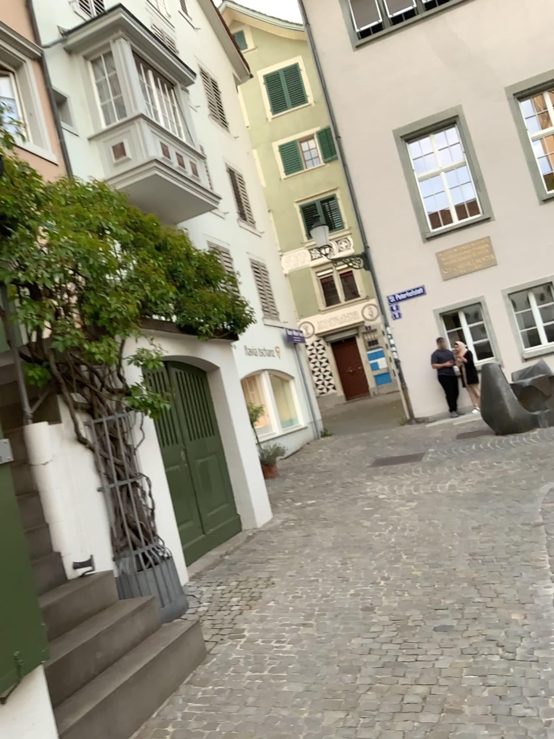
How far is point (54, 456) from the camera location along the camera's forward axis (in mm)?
4023

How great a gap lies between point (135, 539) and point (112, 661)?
4.28 feet

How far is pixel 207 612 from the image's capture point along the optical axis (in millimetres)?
4309

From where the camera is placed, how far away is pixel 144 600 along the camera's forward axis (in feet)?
12.2

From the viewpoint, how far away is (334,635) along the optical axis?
3635mm

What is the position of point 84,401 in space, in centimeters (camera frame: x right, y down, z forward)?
(-136, 24, 433)

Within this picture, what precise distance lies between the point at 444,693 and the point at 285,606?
61.6 inches

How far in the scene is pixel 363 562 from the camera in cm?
487

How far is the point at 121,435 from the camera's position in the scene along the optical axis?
4.58 meters

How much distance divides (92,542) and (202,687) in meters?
1.36

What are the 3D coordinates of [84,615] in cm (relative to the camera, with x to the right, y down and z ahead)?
(-105, 134, 335)

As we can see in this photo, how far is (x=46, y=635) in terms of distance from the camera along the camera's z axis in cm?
301

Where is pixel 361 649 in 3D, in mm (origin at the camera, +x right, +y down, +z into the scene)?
(453, 1545, 3395)

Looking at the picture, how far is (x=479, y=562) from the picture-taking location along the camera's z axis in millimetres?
4453

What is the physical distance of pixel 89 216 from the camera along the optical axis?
14.6 feet
